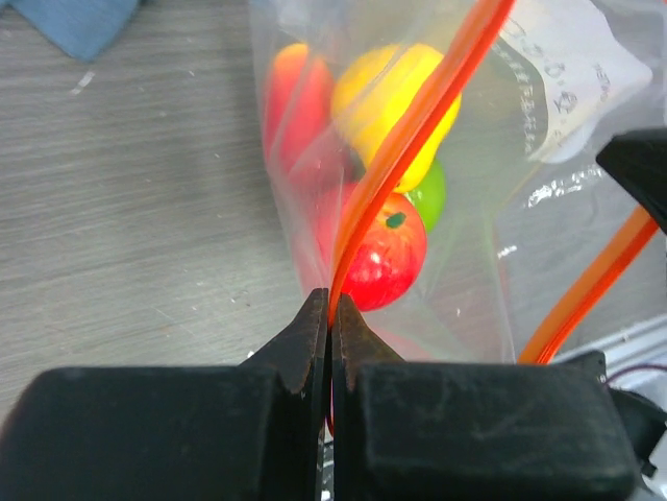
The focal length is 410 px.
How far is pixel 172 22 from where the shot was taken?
1.095 ft

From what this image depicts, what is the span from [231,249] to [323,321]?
10.95 inches

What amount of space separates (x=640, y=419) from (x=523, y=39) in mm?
410

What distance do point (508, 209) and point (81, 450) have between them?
496mm

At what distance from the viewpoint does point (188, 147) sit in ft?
1.15

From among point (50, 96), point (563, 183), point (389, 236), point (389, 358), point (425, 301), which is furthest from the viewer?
point (563, 183)

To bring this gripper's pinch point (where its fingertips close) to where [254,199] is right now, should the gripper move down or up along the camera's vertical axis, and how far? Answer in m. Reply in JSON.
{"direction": "up", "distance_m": 0.065}

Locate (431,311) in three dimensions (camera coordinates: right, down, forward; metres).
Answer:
(0.109, 0.065, 0.453)

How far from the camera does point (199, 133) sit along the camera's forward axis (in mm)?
351

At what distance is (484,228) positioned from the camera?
0.46 m

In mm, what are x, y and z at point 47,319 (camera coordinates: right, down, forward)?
(-234, 55, 330)

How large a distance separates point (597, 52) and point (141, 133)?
518mm

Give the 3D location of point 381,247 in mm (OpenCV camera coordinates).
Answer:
(26, -2, 223)

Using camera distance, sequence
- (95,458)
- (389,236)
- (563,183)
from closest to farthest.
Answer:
(95,458)
(389,236)
(563,183)

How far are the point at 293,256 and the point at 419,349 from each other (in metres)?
0.18

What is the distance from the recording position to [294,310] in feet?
1.31

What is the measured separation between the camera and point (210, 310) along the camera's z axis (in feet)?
1.22

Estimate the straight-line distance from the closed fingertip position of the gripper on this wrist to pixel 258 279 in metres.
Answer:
0.24

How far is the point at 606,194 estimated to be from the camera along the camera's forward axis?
51.9 cm

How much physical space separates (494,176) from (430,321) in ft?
0.58

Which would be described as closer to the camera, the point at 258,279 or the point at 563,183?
the point at 258,279

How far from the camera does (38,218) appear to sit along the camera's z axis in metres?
0.32

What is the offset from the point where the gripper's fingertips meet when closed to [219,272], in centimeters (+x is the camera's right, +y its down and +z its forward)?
(-10.2, 0.2, 22.2)

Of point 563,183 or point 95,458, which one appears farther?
point 563,183

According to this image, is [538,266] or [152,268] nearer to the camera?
[152,268]

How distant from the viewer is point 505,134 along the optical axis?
1.499 feet

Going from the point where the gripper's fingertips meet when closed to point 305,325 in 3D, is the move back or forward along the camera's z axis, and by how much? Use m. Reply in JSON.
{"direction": "back", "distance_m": 0.042}
